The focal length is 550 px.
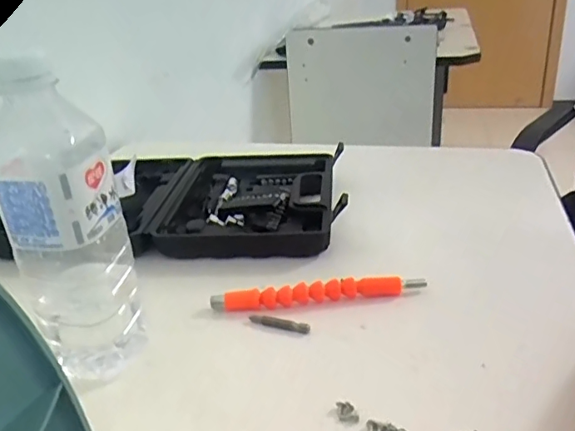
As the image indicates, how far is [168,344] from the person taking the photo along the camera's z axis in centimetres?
40.5

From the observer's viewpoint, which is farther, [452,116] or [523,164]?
[452,116]

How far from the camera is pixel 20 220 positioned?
311 millimetres

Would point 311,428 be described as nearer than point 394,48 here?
Yes

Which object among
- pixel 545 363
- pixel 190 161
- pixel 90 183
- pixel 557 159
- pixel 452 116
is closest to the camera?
pixel 90 183

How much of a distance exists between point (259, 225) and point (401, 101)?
0.966 meters

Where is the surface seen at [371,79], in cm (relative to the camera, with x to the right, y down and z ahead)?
(20.8, -33.7, 135.9)

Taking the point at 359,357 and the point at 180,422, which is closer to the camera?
the point at 180,422

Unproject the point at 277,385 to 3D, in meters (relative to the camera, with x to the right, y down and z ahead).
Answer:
(-0.007, 0.111, 0.357)

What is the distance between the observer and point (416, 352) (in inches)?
14.69

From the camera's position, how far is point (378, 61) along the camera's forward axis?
131.8 centimetres

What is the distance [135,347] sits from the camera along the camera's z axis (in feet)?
1.308

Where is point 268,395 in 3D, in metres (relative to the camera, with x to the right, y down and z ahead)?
(-0.012, 0.115, 0.350)

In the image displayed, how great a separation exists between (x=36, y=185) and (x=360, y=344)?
235 mm

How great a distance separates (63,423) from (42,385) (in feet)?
0.051

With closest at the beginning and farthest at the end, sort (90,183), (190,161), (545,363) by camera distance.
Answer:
1. (90,183)
2. (545,363)
3. (190,161)

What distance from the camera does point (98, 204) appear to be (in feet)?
1.073

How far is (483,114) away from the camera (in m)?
2.419

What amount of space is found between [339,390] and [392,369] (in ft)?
0.135

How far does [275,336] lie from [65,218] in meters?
0.172

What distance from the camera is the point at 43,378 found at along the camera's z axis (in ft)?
0.556

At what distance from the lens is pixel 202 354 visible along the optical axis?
1.291 feet

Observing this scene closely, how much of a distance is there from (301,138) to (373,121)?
0.197 metres
